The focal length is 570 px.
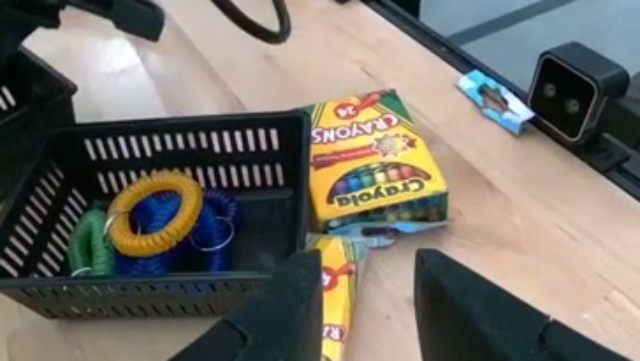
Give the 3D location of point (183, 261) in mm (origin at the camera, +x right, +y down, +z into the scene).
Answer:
(-73, 43, 305)

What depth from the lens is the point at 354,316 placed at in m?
0.290

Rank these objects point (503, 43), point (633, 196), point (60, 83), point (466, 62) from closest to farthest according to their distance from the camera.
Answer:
point (633, 196), point (60, 83), point (466, 62), point (503, 43)

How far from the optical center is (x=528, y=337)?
0.069 meters

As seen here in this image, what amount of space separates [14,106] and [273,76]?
19.4 cm

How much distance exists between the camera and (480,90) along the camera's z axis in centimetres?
40.0

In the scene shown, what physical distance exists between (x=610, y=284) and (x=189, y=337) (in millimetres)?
217

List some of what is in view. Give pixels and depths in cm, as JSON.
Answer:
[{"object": "small packet", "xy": [500, 99], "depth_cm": 38.7}]

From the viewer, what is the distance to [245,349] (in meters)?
0.067

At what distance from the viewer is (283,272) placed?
9.4cm

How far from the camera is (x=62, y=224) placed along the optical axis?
12.71 inches

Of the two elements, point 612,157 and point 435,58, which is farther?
point 435,58

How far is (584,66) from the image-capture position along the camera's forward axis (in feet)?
1.073

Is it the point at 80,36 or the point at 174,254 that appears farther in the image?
the point at 80,36

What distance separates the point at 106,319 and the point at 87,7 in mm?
182

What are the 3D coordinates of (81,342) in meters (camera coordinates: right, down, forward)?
(-0.123, 0.084, 0.293)

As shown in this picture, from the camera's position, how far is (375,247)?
31.7cm
